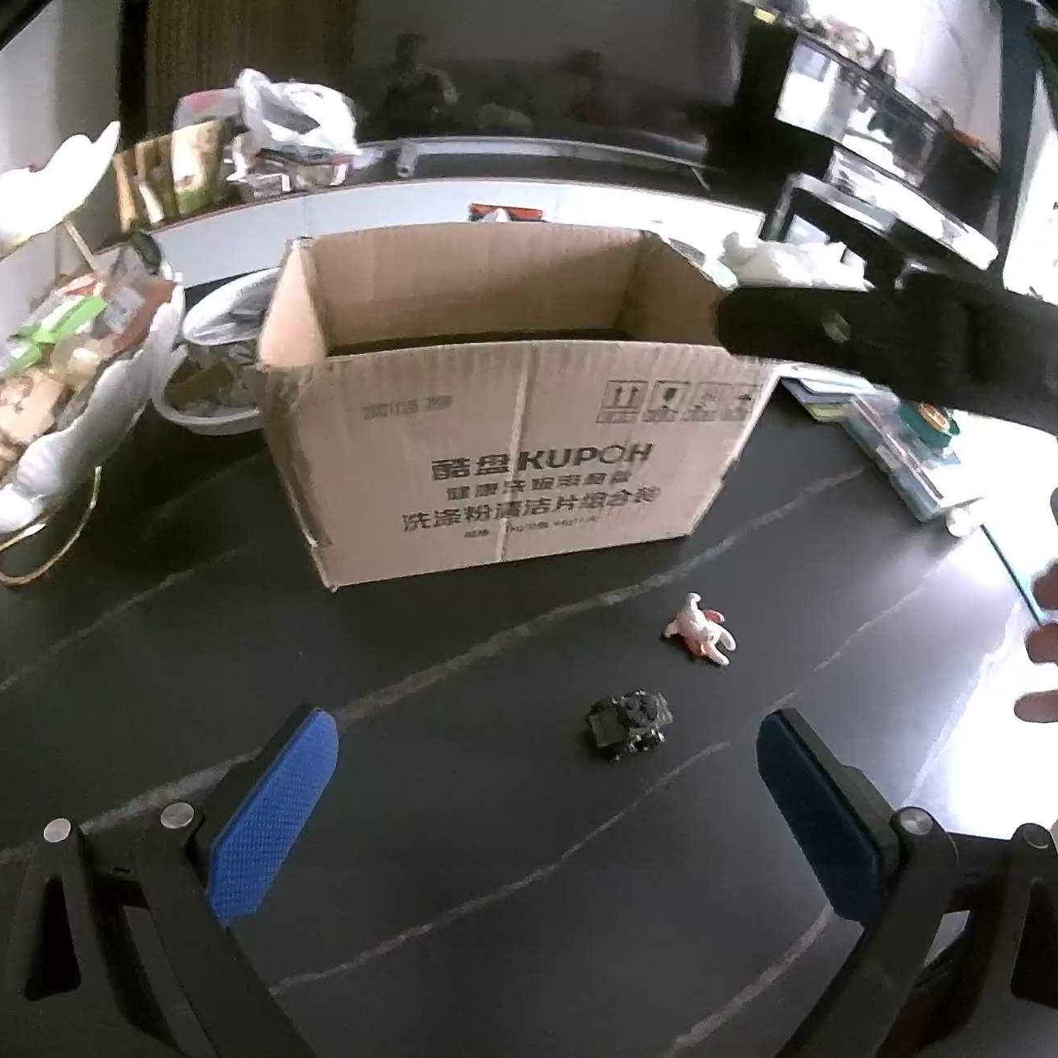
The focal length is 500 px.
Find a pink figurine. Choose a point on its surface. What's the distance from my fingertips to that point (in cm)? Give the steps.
Where the fingertips would meet: at (543, 696), depth ~ 13.1 cm
Pink figurine: at (695, 626), depth ~ 27.1 cm
Ahead = object depth - fingertip depth = 27.1 - 13.1 = 14.0 cm
Right of the fingertips ~ 8.4 cm
Down from the fingertips ~ -0.1 cm
Distance = sqrt(ahead**2 + right**2 + down**2) = sqrt(14.0**2 + 8.4**2 + (-0.1)**2) = 16.3 cm
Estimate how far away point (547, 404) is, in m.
0.20
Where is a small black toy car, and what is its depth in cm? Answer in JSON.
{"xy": [622, 725], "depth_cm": 22.5}
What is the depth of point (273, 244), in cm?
95.8
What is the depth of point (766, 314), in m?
0.09
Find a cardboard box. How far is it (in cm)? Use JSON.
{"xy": [478, 395], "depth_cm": 18.2}
